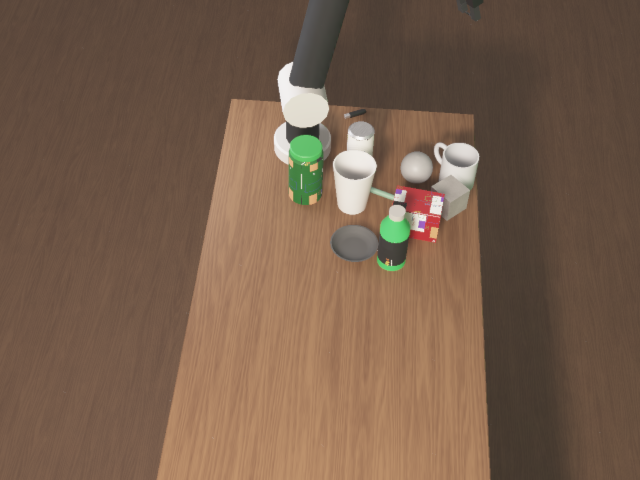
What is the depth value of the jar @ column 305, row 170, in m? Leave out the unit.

1.85

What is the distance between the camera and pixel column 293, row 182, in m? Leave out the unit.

1.89

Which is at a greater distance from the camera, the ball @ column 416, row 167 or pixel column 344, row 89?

pixel column 344, row 89

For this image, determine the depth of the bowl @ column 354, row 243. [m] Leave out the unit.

1.87

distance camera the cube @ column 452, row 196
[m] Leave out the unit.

1.89

